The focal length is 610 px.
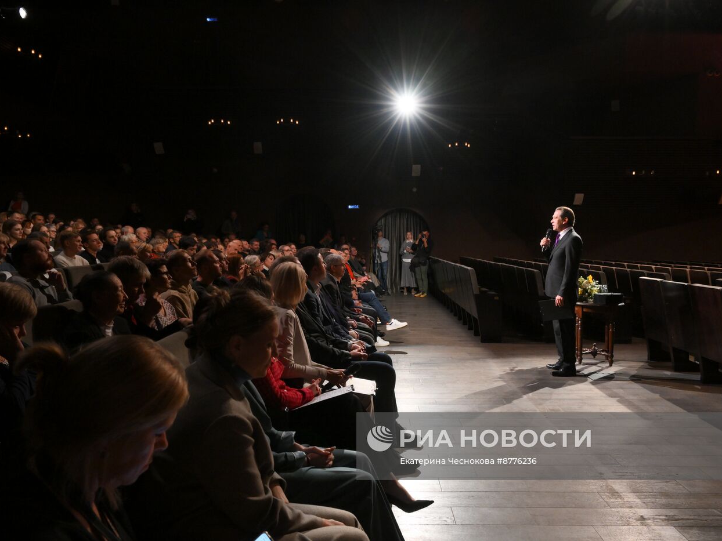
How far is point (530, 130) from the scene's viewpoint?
13.4 m

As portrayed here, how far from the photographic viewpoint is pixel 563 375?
512 centimetres

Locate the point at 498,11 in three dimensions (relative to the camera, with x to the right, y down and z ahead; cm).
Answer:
(254, -478, 1125)

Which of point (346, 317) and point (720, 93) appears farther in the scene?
point (720, 93)

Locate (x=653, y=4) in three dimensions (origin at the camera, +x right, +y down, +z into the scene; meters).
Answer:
(5.53, -5.04, 11.57)

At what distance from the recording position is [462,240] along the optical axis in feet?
47.6

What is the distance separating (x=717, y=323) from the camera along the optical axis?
4520 millimetres

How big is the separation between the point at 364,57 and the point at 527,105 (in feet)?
13.1

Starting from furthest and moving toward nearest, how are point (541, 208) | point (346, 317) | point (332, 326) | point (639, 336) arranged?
1. point (541, 208)
2. point (639, 336)
3. point (346, 317)
4. point (332, 326)

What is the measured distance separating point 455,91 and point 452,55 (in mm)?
1040

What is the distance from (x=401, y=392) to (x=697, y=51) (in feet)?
37.4

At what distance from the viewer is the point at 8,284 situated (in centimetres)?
183

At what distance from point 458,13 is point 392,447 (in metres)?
10.1

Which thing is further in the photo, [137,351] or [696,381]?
[696,381]

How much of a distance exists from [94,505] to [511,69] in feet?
41.5

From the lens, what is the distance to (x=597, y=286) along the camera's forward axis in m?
5.59

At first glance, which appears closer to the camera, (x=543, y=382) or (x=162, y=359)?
(x=162, y=359)

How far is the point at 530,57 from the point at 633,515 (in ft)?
36.1

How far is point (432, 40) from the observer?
1161 centimetres

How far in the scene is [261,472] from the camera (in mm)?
1533

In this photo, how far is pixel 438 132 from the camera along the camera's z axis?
13.9 meters

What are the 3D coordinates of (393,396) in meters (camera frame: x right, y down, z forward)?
(0.19, 0.72, 3.47)

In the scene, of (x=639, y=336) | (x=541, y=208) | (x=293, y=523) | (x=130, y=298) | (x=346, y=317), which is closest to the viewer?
(x=293, y=523)
